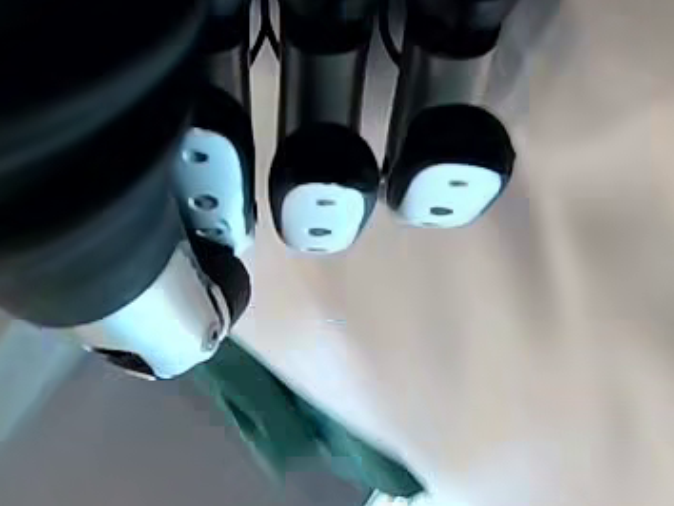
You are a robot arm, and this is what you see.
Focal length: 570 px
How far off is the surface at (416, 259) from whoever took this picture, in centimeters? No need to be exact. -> roughly 23 centimeters
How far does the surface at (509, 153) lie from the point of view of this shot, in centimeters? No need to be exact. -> roughly 11 centimeters
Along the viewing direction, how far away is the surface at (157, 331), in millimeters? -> roughly 92 millimeters
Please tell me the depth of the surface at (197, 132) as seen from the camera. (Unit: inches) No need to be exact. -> roughly 4 inches
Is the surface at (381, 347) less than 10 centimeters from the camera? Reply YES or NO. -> NO
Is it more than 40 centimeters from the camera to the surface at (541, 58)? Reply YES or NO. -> NO
